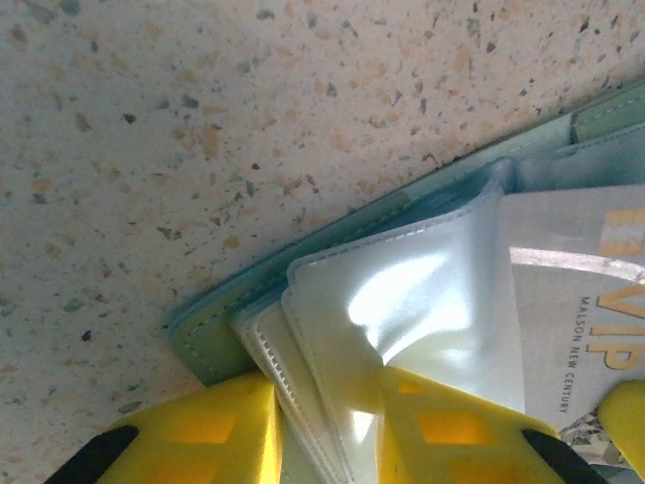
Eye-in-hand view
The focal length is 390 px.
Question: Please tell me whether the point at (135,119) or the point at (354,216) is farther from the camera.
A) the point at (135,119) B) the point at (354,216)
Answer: B

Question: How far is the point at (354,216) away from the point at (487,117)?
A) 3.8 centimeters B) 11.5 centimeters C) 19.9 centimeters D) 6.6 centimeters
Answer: A

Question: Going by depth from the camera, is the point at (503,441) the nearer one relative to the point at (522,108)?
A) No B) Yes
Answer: B

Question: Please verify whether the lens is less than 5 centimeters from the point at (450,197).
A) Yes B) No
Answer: B

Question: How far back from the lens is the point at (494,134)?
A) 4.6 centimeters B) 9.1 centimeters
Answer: B

